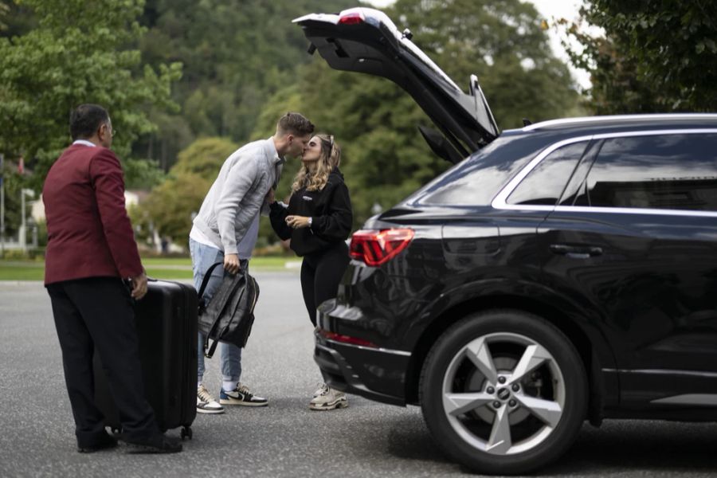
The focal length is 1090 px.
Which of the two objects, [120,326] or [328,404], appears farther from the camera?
[328,404]

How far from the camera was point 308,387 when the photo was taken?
8.76 metres

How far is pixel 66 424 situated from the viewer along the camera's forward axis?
6867mm

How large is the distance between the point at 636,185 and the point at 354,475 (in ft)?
6.59

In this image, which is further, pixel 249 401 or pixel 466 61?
pixel 466 61

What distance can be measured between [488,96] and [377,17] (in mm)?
50117

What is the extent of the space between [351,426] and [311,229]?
1.43 m

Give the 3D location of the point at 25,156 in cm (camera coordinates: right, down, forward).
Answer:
(-1108, -275, 3644)

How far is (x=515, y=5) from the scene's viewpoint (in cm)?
5950

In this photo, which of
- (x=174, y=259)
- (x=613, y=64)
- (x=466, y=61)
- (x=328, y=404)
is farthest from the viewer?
(x=174, y=259)

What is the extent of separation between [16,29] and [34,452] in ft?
237

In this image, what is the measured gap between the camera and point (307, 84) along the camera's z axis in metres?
65.4

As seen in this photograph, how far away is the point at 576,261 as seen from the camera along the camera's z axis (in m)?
5.29

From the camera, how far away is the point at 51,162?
116 ft

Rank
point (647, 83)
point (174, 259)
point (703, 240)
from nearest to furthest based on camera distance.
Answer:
point (703, 240) < point (647, 83) < point (174, 259)

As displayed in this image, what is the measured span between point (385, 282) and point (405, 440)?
1.32 meters

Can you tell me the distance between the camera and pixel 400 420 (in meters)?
7.14

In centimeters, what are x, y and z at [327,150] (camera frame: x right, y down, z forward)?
(-22, -62, 766)

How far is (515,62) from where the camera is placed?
56.0 metres

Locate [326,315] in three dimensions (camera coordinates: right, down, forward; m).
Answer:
(-0.17, 0.40, 5.74)

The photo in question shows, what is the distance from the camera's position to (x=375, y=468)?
554 centimetres

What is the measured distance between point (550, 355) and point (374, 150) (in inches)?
2059

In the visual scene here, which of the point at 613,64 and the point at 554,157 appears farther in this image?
the point at 613,64
